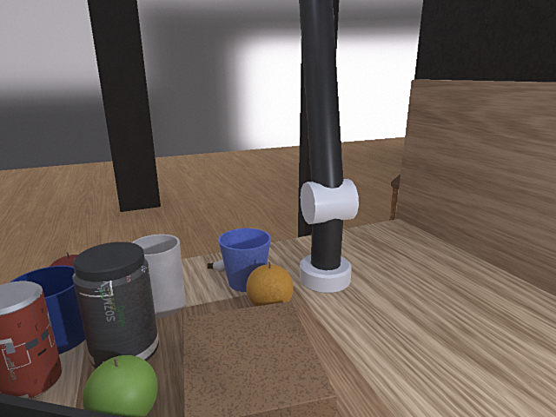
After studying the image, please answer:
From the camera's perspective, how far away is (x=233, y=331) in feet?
1.555

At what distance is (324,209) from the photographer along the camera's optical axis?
1.904 ft

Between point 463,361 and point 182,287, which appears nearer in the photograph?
point 463,361

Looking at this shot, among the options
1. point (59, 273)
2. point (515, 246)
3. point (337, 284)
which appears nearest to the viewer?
point (59, 273)

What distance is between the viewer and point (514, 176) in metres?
0.655

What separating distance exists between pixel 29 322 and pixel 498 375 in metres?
0.546

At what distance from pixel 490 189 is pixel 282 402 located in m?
0.563

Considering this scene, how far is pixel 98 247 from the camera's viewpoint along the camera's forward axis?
46.7 centimetres

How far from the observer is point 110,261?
432 millimetres

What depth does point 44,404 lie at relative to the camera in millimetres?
328

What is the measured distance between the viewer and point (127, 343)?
447mm

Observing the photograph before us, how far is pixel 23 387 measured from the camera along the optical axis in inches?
16.29

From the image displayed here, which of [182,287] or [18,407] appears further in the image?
[182,287]

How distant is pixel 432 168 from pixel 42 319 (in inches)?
29.87

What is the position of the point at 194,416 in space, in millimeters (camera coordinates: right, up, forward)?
(-80, -199, 357)

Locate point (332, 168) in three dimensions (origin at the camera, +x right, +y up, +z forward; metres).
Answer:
(0.085, 0.063, 0.586)

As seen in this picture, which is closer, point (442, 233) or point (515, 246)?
point (515, 246)

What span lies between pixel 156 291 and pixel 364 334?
307mm

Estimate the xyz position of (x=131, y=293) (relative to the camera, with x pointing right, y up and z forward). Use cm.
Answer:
(-17.0, -9.8, 43.3)

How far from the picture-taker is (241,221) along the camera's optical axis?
263.8 cm

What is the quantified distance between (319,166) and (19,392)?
47.7cm

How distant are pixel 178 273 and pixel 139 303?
12.4 centimetres

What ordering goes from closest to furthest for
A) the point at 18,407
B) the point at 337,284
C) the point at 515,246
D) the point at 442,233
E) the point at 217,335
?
the point at 18,407 < the point at 217,335 < the point at 337,284 < the point at 515,246 < the point at 442,233
